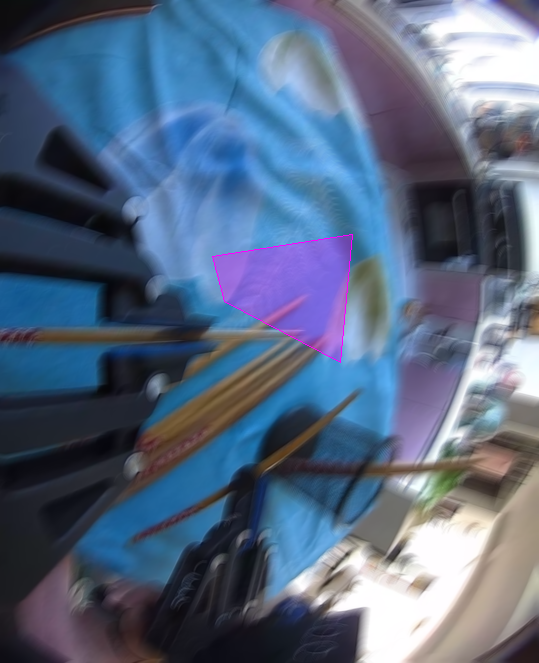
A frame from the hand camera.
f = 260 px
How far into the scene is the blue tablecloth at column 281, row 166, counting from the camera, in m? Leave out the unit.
0.176

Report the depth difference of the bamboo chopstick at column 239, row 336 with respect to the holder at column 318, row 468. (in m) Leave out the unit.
-0.033

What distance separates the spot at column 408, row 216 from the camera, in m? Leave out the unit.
1.899

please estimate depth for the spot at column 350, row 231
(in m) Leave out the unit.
0.236

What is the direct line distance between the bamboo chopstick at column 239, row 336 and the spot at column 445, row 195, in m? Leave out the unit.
2.346

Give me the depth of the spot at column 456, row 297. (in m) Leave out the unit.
1.817

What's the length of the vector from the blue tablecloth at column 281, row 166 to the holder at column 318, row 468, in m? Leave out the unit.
0.242

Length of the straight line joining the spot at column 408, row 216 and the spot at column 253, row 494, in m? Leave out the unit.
2.458

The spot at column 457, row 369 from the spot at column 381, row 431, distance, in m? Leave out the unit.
1.209

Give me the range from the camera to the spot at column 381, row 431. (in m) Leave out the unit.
0.362

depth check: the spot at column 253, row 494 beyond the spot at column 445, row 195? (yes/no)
no

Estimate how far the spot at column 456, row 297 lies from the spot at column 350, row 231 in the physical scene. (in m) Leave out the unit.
2.238

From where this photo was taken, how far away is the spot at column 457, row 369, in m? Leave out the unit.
1.172

